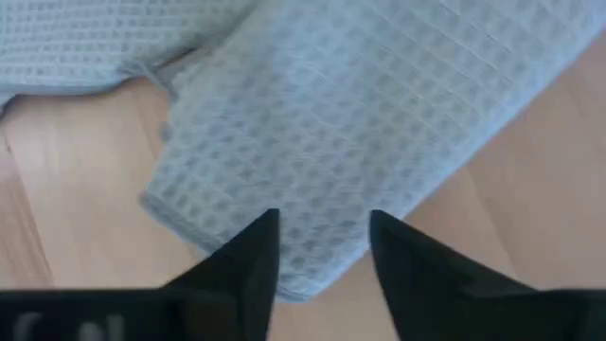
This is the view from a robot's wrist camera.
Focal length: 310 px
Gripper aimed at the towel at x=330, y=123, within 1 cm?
no
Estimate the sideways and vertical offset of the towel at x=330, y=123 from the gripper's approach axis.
right by 0.1 cm, up by 2.7 cm
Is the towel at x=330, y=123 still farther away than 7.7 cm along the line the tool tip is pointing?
no
